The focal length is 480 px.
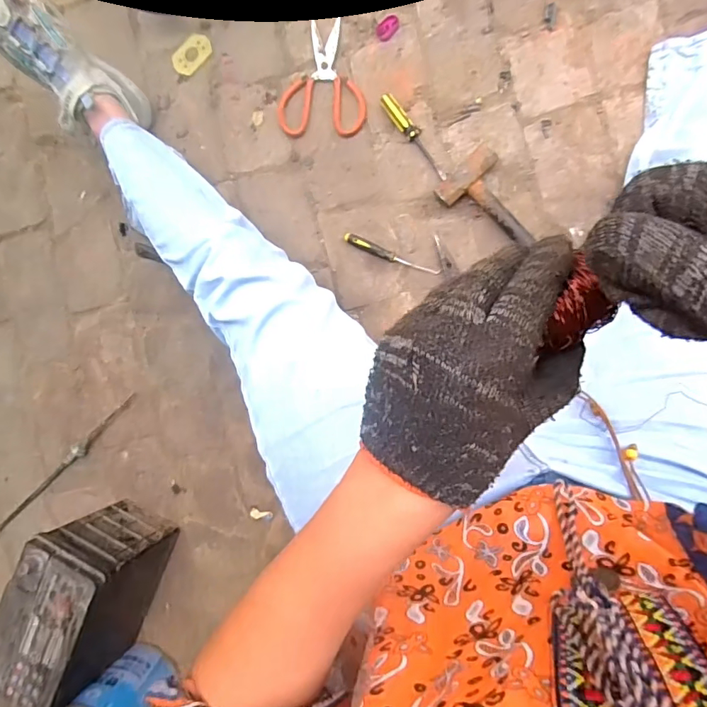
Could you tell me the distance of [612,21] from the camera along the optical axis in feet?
2.417

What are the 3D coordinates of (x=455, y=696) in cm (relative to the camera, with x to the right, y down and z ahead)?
(4.9, 16.6, 23.0)

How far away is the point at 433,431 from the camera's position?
8.46 inches

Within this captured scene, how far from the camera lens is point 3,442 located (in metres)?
0.876

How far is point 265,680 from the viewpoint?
270mm

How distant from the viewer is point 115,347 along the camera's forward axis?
0.833 m

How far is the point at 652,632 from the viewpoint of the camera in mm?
246

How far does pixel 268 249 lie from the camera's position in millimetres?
584

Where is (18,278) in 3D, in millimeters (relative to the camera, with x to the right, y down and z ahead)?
(-598, -134, 849)

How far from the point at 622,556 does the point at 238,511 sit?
0.638 meters

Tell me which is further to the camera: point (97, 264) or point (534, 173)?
point (97, 264)

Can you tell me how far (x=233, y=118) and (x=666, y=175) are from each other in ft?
2.518

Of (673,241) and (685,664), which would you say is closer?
(673,241)

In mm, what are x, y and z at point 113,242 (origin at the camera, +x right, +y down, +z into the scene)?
(-425, -196, 841)

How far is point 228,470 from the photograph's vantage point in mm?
817

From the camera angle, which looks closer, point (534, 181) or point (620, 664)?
point (620, 664)

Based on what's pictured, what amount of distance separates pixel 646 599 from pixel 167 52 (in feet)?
3.195

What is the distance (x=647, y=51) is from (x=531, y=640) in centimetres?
83.1

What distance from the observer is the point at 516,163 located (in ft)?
2.444

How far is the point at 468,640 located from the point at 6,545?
3.105 feet

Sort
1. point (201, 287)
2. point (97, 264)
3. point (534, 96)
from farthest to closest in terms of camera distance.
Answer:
1. point (97, 264)
2. point (534, 96)
3. point (201, 287)

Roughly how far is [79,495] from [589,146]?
1.041m

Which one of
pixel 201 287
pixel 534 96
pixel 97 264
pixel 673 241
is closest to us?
pixel 673 241
